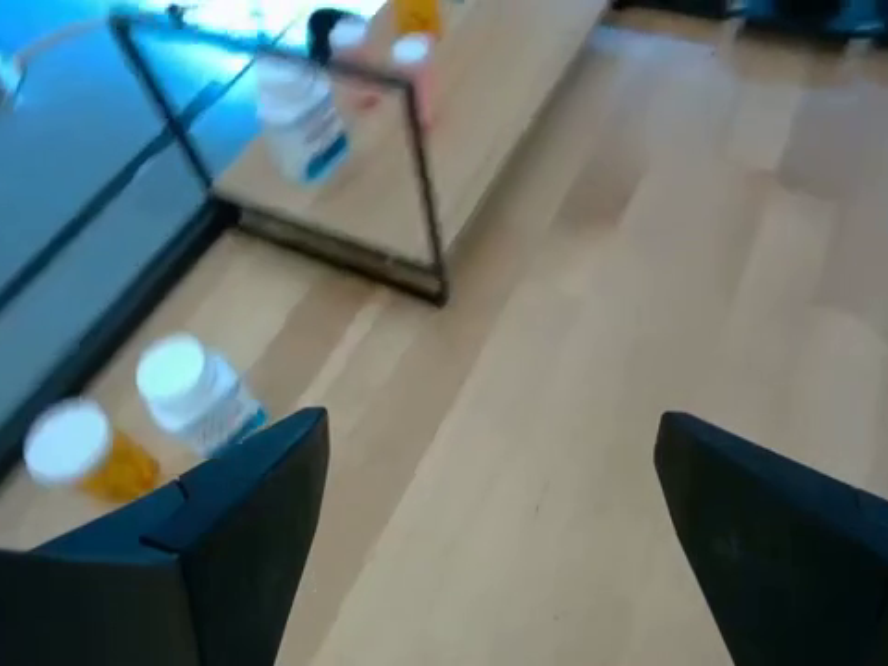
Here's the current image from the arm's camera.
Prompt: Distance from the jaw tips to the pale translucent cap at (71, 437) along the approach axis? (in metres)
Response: around 0.190 metres

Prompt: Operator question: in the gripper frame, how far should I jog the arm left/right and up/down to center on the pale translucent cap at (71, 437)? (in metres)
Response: 0.213 metres left / 0.107 metres down

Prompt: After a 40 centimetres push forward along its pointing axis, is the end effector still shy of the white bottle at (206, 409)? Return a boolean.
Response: false

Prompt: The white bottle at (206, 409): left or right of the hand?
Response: left

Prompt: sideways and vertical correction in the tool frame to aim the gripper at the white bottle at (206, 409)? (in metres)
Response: 0.142 metres left / 0.096 metres down

